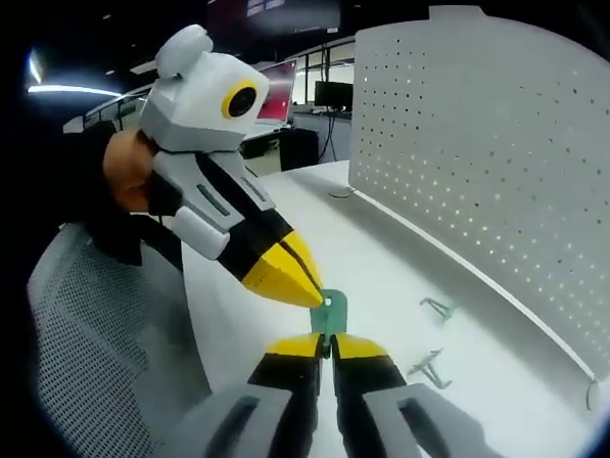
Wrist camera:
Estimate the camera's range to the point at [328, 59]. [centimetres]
381.2 cm
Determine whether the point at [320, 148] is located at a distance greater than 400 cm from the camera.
no
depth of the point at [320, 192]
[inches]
19.3 in
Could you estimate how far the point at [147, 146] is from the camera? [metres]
0.102 m
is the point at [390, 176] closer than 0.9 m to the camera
yes
